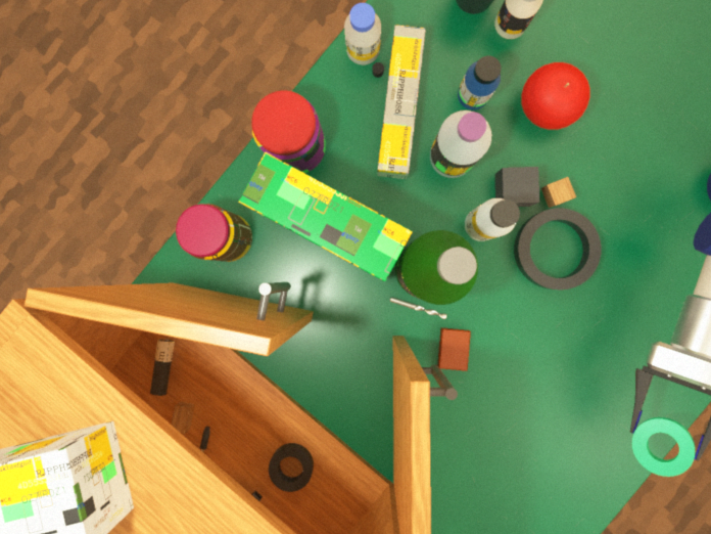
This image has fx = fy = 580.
Looking through the camera, the battery at (161, 367) is about 29 in away.
Depth comparison of the spot at (470, 273) and the box at (400, 101): the farther is the box at (400, 101).
Seen from the camera, the jar at (289, 130) lies at a depth of 26 in.
In this image, the depth of the bottle at (479, 83) is roughly 27 in.
The spot at (677, 489) has a depth from the camera of 63 in.
The distance between the lens and the spot at (315, 505) is 30 in.
The distance of the bottle at (479, 83) from the battery at (161, 367) is about 21 in.
The jar at (289, 130) and the box at (400, 101) are 6 in apart.
